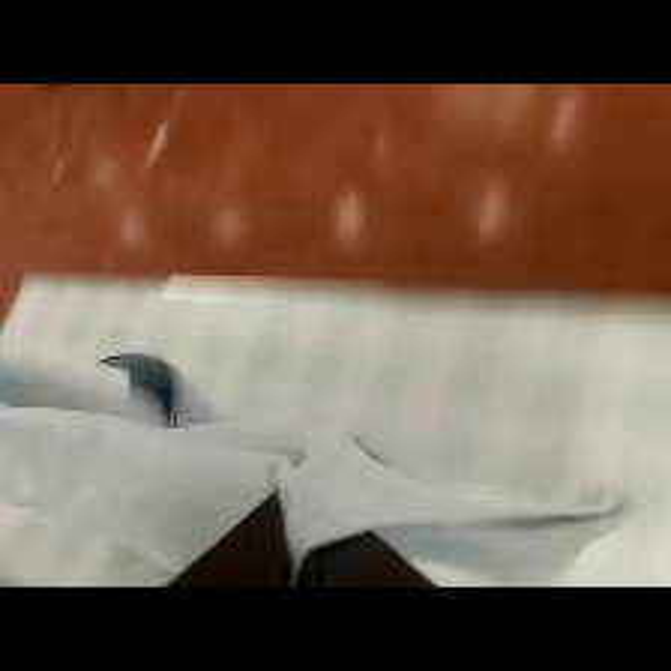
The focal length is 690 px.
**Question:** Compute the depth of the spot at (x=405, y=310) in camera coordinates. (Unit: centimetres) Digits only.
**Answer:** 66.2

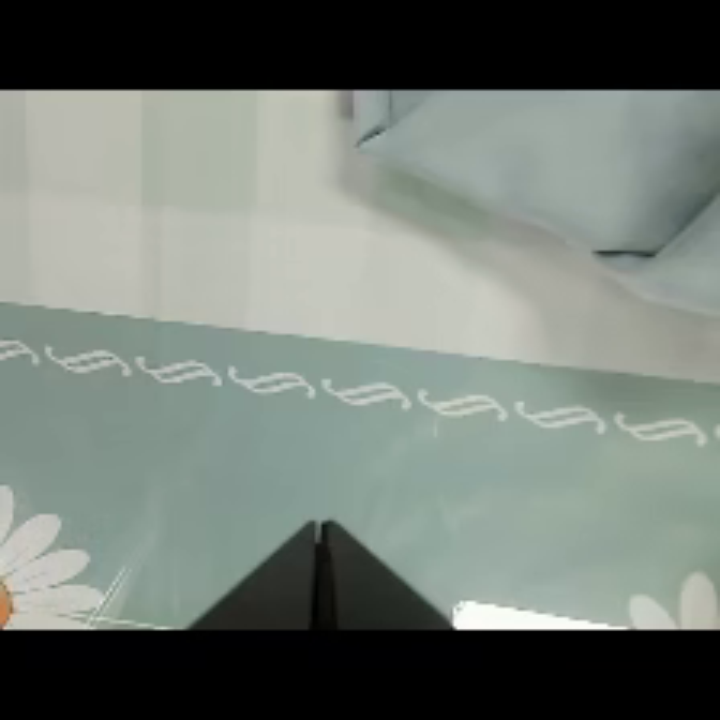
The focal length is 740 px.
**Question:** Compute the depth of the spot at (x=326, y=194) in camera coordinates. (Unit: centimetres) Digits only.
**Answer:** 26.1

